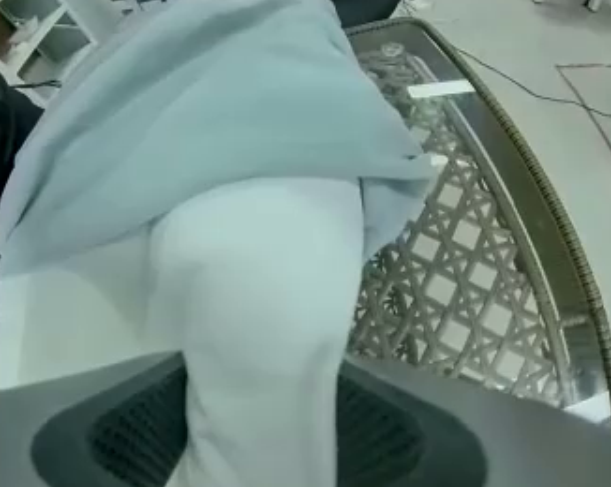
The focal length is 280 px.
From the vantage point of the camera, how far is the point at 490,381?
0.221 meters

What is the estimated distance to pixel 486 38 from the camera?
1.178 metres

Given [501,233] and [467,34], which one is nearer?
[501,233]

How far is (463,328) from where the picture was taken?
24.0cm

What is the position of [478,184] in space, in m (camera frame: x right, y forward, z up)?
(0.184, 0.279, 0.058)

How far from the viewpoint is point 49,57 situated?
5.210ft

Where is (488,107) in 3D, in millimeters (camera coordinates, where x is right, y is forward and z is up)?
(227, 298, 156)

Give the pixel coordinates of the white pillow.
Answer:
(257, 296)

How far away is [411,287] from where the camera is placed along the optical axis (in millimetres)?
261

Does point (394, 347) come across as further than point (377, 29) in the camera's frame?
No

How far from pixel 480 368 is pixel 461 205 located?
6.05 inches

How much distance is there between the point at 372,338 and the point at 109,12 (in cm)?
349.9

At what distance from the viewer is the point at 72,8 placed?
1373 mm

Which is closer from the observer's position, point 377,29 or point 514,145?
point 514,145

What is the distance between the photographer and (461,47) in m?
1.185

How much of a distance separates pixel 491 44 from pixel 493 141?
4.844 feet

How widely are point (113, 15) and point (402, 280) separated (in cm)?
350.7

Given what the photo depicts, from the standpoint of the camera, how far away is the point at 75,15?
1.420 m

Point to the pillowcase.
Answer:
[201, 90]
